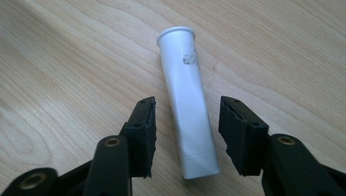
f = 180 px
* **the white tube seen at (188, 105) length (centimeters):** 9
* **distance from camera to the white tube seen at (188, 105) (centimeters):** 10
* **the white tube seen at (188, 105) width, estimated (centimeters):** 2
